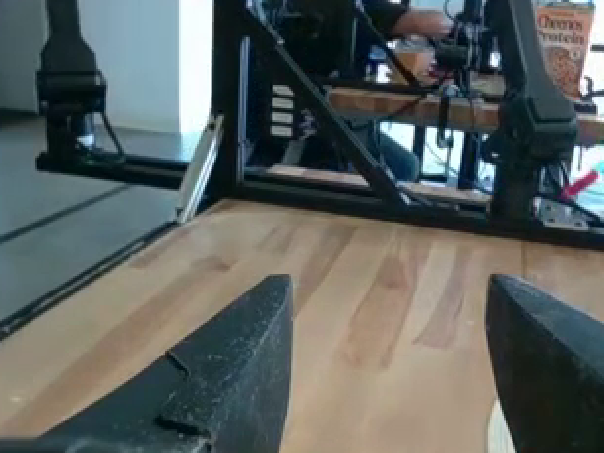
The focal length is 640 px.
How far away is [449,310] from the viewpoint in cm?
55.3

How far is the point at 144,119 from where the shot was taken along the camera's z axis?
4097mm

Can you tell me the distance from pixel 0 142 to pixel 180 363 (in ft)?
15.454

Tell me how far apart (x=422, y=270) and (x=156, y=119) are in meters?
3.673

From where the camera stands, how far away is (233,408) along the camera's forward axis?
0.215 feet

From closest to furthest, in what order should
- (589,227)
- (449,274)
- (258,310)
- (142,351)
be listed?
(258,310), (142,351), (449,274), (589,227)

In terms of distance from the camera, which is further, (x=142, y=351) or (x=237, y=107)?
(x=237, y=107)

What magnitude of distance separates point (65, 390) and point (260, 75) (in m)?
0.480

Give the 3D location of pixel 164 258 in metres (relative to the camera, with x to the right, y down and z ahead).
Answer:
(-0.132, 0.031, 0.634)

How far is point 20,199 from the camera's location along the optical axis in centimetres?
319.7

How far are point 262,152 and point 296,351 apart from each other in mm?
435

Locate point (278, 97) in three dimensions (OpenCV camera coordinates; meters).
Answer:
(-0.028, -0.160, 0.796)

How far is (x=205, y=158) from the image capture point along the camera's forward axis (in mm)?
773

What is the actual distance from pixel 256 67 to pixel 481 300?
39.9 centimetres

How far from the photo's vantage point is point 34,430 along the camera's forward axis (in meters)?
0.381

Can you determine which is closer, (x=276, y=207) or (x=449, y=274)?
(x=449, y=274)

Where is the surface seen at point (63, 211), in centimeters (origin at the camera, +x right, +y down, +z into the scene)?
(-109.2, -7.0, 303.3)

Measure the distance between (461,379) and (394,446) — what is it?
0.306 ft

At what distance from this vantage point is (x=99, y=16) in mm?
3960

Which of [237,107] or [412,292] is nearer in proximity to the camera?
[412,292]

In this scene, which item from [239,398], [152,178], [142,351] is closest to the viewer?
[239,398]

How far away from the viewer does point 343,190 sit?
828 mm

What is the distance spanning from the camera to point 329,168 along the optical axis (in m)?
0.875
